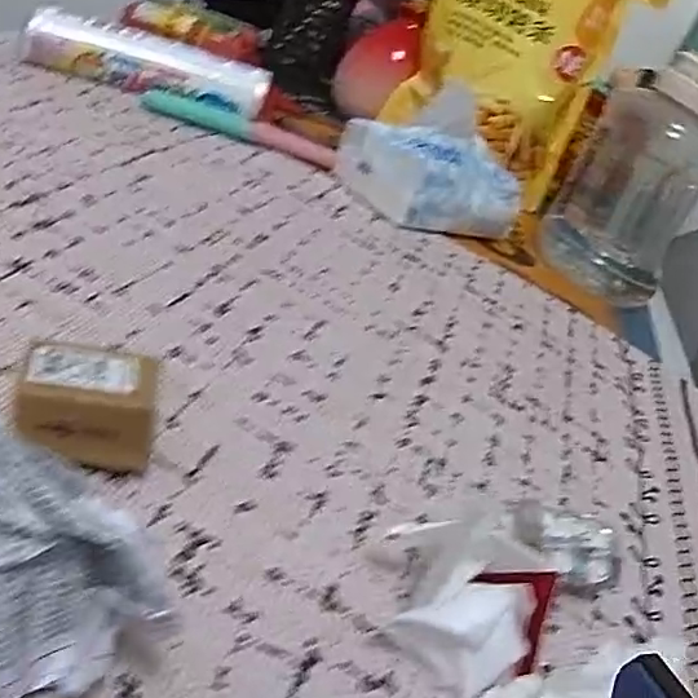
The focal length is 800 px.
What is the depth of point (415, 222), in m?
0.566
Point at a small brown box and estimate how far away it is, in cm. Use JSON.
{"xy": [79, 401], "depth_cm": 24.1}
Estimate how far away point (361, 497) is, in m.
0.305
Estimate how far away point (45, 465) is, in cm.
17.9
